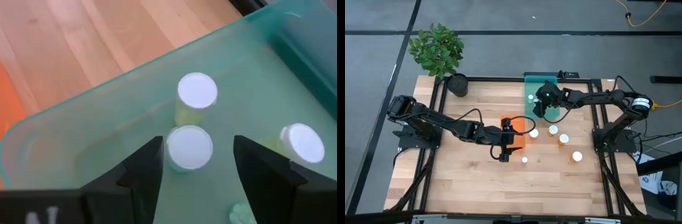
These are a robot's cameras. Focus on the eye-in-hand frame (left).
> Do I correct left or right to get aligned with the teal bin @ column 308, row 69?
Easy: right.
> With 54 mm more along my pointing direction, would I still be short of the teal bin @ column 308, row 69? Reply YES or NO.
YES
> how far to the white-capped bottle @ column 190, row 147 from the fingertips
The gap is 0.009 m.
